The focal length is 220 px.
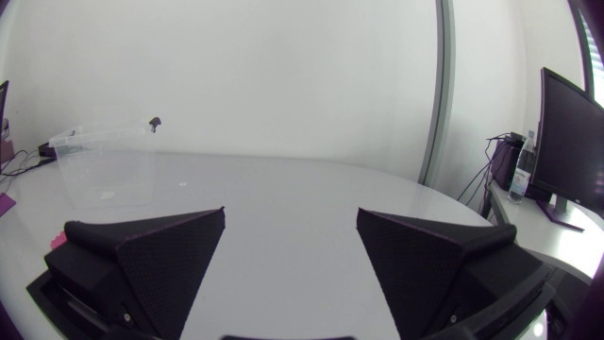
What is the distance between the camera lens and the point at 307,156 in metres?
0.829

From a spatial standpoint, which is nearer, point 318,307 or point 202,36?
point 318,307

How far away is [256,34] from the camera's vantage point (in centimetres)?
66.8

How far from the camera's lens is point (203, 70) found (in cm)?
68.9

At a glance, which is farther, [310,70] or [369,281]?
[310,70]

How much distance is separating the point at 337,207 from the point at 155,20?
36.94 inches

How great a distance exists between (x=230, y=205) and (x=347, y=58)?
2.129 feet

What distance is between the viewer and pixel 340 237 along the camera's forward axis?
373mm

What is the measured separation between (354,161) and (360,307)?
0.680 m

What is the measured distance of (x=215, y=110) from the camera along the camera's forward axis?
0.741 meters

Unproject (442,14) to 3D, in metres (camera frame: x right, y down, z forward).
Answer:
(0.509, -0.495, 0.474)

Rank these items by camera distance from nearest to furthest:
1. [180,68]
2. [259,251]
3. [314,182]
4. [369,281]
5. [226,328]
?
1. [226,328]
2. [369,281]
3. [259,251]
4. [314,182]
5. [180,68]

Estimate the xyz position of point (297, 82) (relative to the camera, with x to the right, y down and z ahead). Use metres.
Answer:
(0.015, -0.275, 0.739)

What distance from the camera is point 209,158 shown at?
2.437ft

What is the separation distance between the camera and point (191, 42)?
2.120ft

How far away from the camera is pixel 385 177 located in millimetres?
691

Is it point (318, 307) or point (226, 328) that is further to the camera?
point (318, 307)

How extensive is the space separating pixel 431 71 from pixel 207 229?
103.5 cm

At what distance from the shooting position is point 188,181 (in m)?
0.537

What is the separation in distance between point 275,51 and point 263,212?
55.9 cm

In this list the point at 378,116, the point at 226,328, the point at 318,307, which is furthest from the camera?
the point at 378,116

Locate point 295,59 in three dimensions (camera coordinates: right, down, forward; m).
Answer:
(0.008, -0.358, 0.711)

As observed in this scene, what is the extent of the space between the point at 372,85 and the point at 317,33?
0.949ft
